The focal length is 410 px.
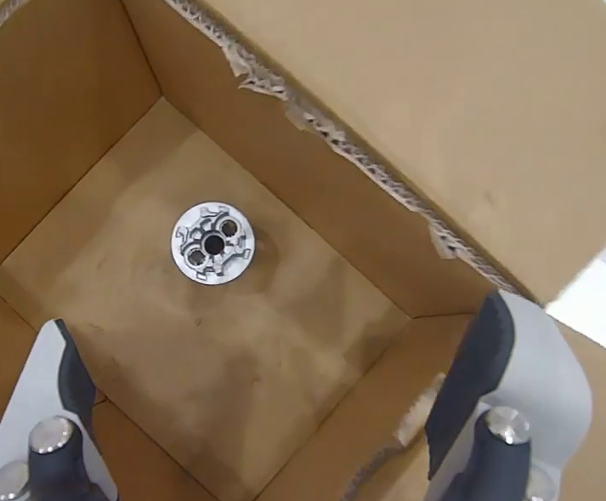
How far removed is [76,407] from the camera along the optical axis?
90mm

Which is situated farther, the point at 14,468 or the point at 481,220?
the point at 481,220

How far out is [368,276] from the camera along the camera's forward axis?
13.33 inches

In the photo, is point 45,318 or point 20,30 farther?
point 45,318

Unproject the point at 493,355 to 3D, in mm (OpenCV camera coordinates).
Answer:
(39, 22, 84)

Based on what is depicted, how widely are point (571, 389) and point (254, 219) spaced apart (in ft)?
0.95

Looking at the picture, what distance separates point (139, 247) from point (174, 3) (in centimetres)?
19.1

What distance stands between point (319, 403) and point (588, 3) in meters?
0.30

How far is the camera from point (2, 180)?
273 millimetres

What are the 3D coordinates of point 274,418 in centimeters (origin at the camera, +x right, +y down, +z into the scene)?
(-2.4, 13.6, 31.6)

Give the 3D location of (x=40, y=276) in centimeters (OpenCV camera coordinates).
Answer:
(-21.7, 2.5, 32.8)

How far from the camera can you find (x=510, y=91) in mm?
198

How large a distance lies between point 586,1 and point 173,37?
21.7cm

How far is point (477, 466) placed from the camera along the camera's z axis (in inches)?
2.70

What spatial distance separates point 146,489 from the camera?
0.25 metres

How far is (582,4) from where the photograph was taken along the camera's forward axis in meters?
0.20

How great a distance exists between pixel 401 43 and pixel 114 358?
0.30 metres

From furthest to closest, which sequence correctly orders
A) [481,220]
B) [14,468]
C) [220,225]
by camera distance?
1. [220,225]
2. [481,220]
3. [14,468]

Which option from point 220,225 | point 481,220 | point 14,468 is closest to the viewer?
point 14,468

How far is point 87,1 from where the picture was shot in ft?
0.79

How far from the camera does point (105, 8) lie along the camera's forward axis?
0.841 ft

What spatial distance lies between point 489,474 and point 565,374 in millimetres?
28

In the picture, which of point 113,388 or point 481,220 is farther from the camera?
point 113,388
